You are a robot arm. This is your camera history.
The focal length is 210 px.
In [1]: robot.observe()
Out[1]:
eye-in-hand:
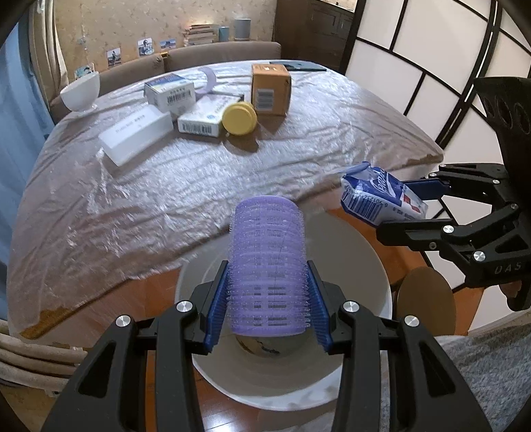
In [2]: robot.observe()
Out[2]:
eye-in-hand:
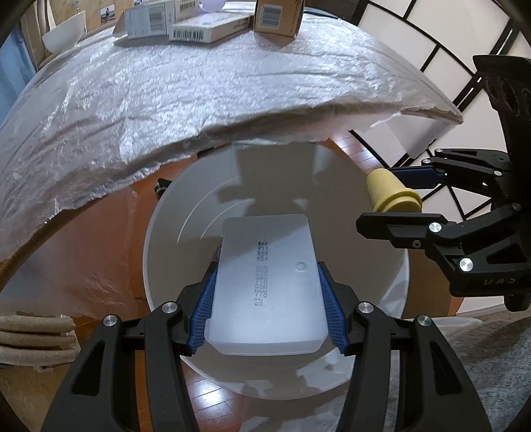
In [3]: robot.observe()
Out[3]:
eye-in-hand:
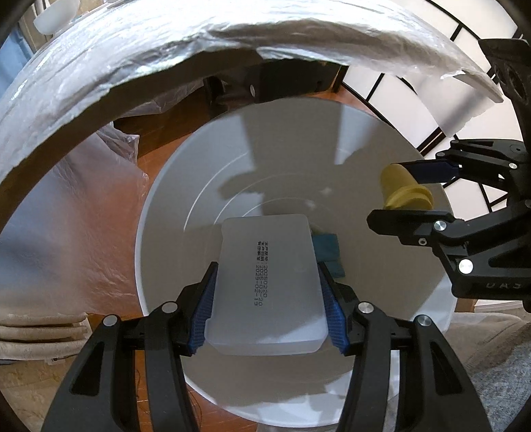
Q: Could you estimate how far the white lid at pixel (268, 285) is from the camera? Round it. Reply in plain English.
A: The white lid at pixel (268, 285) is at a depth of 9 cm.
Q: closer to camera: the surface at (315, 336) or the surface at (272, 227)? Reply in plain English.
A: The surface at (315, 336) and the surface at (272, 227) differ in depth, and the closer of them is the surface at (315, 336).
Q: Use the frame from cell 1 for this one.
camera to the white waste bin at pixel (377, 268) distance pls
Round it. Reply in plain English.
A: The white waste bin at pixel (377, 268) lies at roughly 24 cm from the camera.
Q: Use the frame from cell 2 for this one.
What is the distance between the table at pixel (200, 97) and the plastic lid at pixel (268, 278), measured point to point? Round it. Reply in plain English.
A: The real-world distance between the table at pixel (200, 97) and the plastic lid at pixel (268, 278) is approximately 10 cm.
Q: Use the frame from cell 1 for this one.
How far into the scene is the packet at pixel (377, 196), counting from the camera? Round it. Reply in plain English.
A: The packet at pixel (377, 196) has a depth from the camera of 11 cm.
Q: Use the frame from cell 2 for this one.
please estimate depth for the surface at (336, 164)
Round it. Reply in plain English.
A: From the look of it, the surface at (336, 164) is 23 cm from the camera.
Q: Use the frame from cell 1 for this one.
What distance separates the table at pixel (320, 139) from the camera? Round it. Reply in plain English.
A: The table at pixel (320, 139) lies at roughly 21 cm from the camera.
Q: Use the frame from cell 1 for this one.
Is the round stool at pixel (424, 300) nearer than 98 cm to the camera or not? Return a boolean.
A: True
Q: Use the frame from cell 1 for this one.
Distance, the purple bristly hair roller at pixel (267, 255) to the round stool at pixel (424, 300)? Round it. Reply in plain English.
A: Measured in 3D, the distance from the purple bristly hair roller at pixel (267, 255) to the round stool at pixel (424, 300) is 65 cm.
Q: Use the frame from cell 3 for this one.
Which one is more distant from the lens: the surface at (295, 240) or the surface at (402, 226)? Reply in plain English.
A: Of the surface at (295, 240) and the surface at (402, 226), the more distant from the viewpoint is the surface at (295, 240).
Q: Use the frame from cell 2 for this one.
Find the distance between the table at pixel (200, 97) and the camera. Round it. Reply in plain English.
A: The estimated depth of the table at pixel (200, 97) from the camera is 9 cm.
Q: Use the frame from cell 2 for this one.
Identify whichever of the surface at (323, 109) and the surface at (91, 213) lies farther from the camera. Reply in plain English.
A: Depth comparison of the surface at (323, 109) and the surface at (91, 213): the farther is the surface at (91, 213).
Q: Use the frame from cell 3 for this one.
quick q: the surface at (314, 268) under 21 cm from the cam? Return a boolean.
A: True
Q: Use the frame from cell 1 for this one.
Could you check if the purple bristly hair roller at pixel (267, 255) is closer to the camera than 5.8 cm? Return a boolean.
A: False
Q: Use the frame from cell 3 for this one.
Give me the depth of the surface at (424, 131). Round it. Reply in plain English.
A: The camera's distance to the surface at (424, 131) comes out to 89 cm.
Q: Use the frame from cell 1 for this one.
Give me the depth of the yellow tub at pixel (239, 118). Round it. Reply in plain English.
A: The depth of the yellow tub at pixel (239, 118) is 18 cm.
